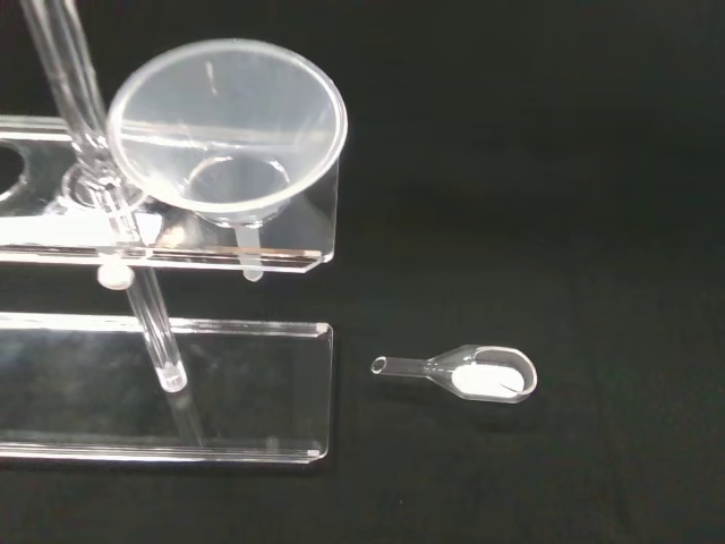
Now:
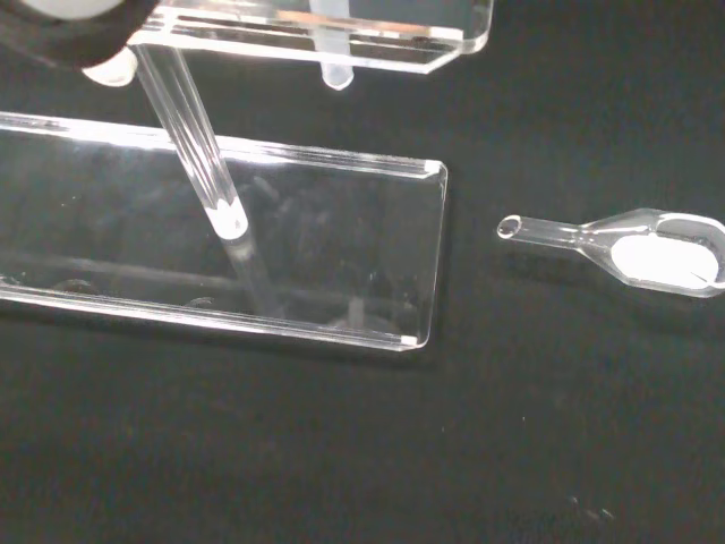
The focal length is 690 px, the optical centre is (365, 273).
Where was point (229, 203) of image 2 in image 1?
[174, 364]
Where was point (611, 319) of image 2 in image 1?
[455, 424]
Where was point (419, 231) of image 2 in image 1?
[316, 374]
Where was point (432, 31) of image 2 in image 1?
[305, 252]
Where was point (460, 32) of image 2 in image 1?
[319, 252]
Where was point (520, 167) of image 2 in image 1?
[384, 323]
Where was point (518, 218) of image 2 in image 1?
[384, 358]
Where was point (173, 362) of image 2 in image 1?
[133, 490]
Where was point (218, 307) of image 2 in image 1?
[165, 444]
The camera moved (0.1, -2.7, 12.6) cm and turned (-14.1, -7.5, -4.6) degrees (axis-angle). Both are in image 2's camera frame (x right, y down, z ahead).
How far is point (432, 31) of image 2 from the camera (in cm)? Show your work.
Match in image 1: (305, 252)
Lens distortion: small
Corrected for the turn = (305, 252) rotated by (14.1, 7.5, 4.6) degrees = (404, 76)
Parallax in y = 76 - 31 = 45 px
Pixels from centre = 76 - 273 = -197 px
Depth = (focal length × move down - pixels from centre × move ahead) / parallax = (690 × (-2.7) - (-197) × 12.6) / 45 = (-1863 - (-2482.2)) / 45 = 619.2 / 45 = 13.8 cm
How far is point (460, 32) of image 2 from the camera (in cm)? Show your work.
Match in image 1: (319, 252)
Lens distortion: small
Corrected for the turn = (319, 252) rotated by (14.1, 7.5, 4.6) degrees = (419, 77)
Parallax in y = 77 - 32 = 45 px
Pixels from centre = 77 - 273 = -196 px
Depth = (focal length × move down - pixels from centre × move ahead) / parallax = (690 × (-2.7) - (-196) × 12.6) / 45 = (-1863 - (-2469.6)) / 45 = 606.6 / 45 = 13.5 cm
